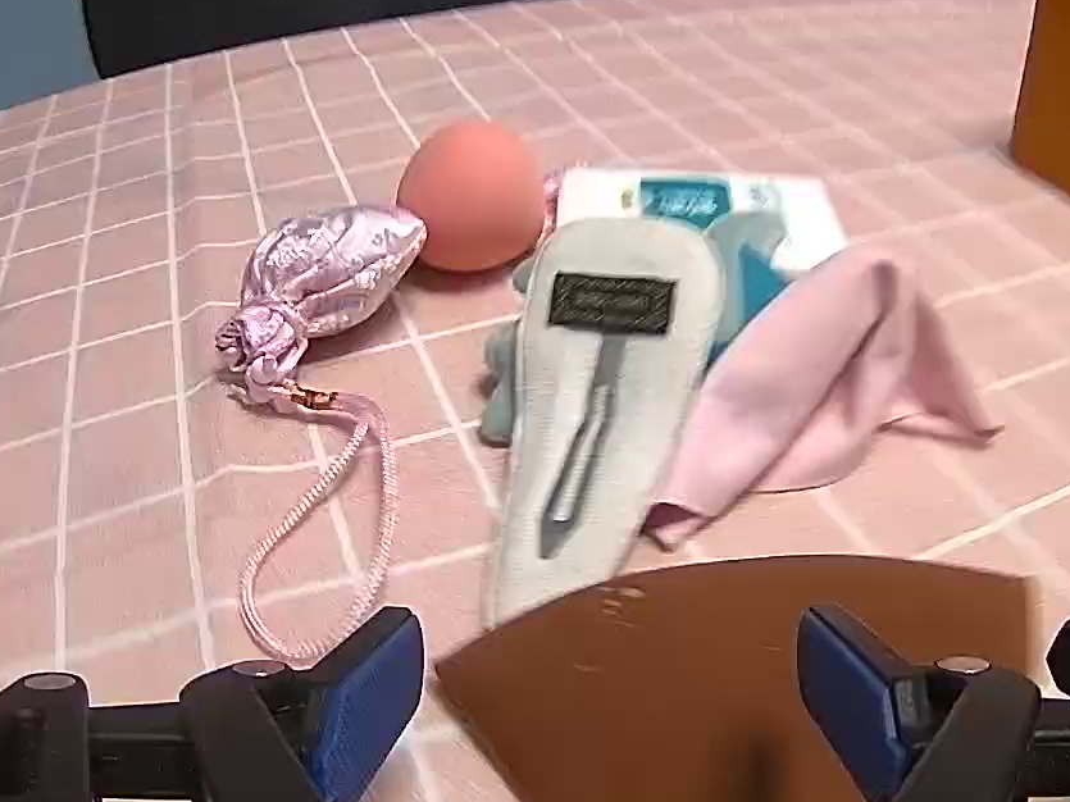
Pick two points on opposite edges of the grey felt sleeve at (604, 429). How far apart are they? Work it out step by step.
Physical size ≈ 4.5 cm
Endpoints: (511, 408), (678, 446)
Size in the image = √((678 - 511)² + (446 - 408)²) = 171 px
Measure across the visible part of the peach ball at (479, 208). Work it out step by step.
Physical size ≈ 5.2 cm
Endpoints: (447, 125), (502, 267)
Size in the image = √((502 - 447)² + (267 - 125)²) = 152 px
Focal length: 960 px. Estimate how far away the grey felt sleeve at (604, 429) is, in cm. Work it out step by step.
Depth = focal length × physical size / size in the image = 960 × 4.5 / 171 = 25.3 cm
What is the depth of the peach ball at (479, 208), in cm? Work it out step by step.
Depth = focal length × physical size / size in the image = 960 × 5.2 / 152 = 32.8 cm
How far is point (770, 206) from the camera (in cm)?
33.5
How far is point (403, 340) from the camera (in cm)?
30.0
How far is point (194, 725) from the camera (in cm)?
8.6
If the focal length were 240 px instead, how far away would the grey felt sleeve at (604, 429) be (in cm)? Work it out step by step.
Depth = focal length × physical size / size in the image = 240 × 4.5 / 171 = 6.3 cm
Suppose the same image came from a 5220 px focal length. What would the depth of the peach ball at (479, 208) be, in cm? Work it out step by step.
Depth = focal length × physical size / size in the image = 5220 × 5.2 / 152 = 178.6 cm
